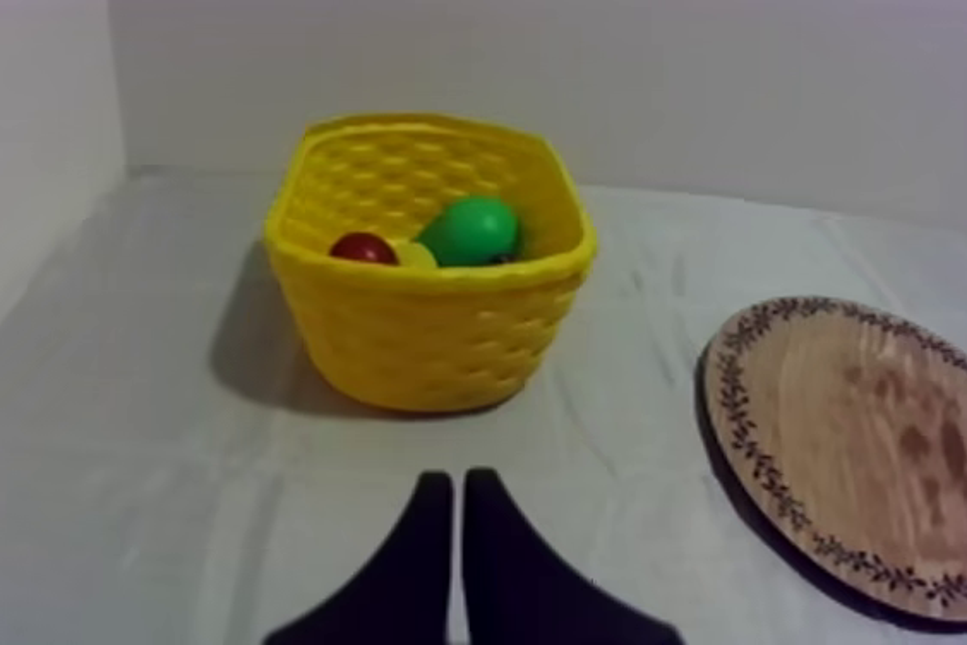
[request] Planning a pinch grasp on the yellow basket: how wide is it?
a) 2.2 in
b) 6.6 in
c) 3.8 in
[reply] b
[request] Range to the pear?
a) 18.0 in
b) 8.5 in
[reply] a
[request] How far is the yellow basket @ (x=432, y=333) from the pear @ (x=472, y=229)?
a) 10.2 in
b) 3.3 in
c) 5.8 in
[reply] c
